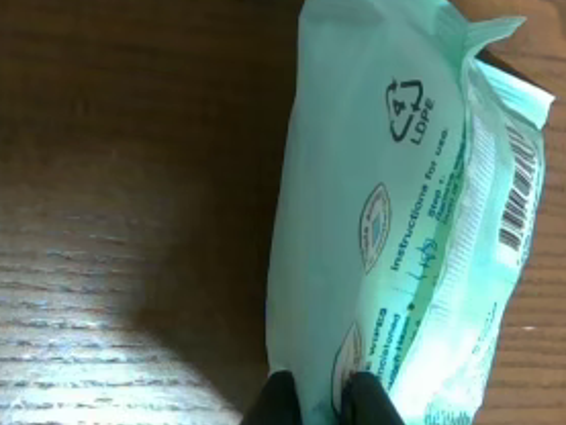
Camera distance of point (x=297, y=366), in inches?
3.6 in, roughly.
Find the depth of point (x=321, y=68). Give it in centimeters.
About 10.8 cm from the camera.
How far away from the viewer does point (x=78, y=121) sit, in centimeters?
12.5 cm or so.
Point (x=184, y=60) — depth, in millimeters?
Around 127 mm.
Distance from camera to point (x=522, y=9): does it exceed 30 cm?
No.
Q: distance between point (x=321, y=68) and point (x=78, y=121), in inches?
About 1.9 in apart.
